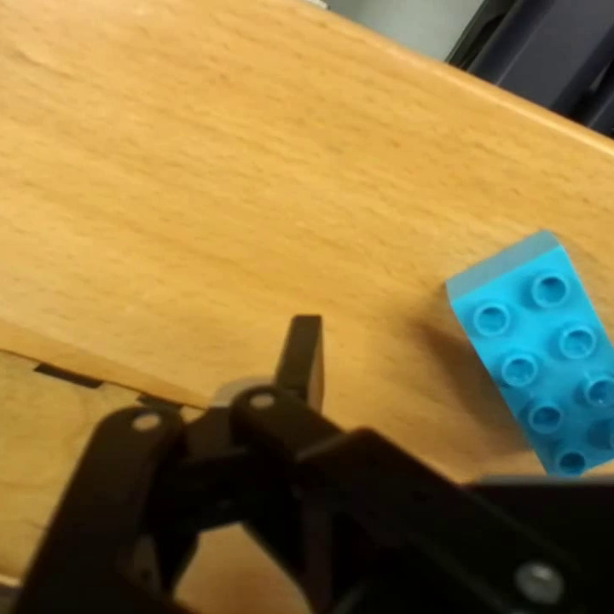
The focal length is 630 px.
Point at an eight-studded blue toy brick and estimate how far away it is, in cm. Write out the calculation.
Position in the image: (546, 357)
Edge pixels: (496, 254), (601, 464)
Span in pixels = √((601 − 496)² + (464 − 254)²) = 235 px
Actual span ≈ 6.5 cm
Depth = focal length × actual span ÷ span in pixels = 630 × 6.5 ÷ 235 = 17.4 cm
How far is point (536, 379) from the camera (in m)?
0.166
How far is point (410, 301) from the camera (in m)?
0.180
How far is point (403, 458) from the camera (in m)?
0.091
